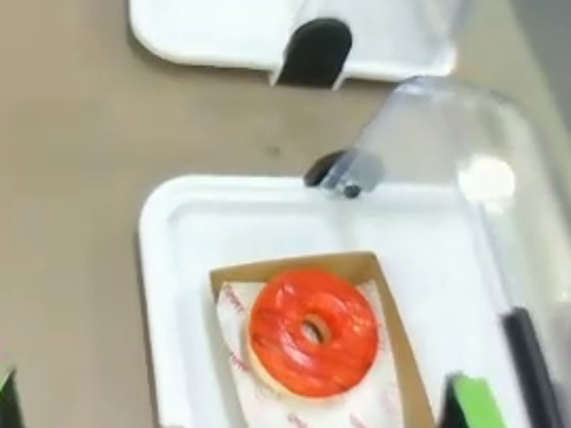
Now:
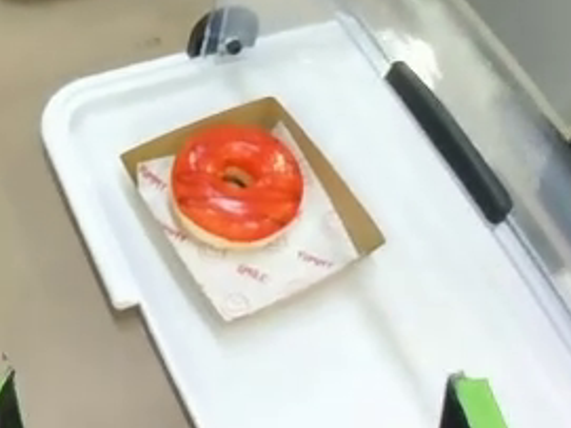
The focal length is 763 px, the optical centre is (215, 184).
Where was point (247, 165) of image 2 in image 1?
[329, 319]
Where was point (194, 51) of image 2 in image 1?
[312, 181]
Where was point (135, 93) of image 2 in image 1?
[243, 207]
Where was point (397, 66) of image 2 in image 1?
[515, 314]
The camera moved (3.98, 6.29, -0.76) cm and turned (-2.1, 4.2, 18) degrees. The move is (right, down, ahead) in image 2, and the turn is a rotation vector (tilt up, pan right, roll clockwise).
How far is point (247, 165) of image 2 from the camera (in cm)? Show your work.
Match in image 1: (329, 319)
Lens distortion: small
Corrected for the turn = (329, 319) rotated by (2.1, -4.2, -18) degrees = (304, 257)
Shift in y = 257 - 165 = 92 px
Pixels from centre = 257 - 184 = 73 px
Depth = (focal length × move down - pixels from centre × move ahead) / shift = (763 × 6.29 - 73 × (-0.76)) / 92 = (4799.27 - (-55.48)) / 92 = 4854.75 / 92 = 52.8 cm
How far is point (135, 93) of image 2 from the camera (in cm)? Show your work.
Match in image 1: (243, 207)
Lens distortion: small
Corrected for the turn = (243, 207) rotated by (2.1, -4.2, -18) degrees = (189, 178)
Shift in y = 178 - 93 = 85 px
Pixels from centre = 178 - 184 = -6 px
Depth = (focal length × move down - pixels from centre × move ahead) / shift = (763 × 6.29 - (-6) × (-0.76)) / 85 = (4799.27 - 4.56) / 85 = 4794.71 / 85 = 56.4 cm
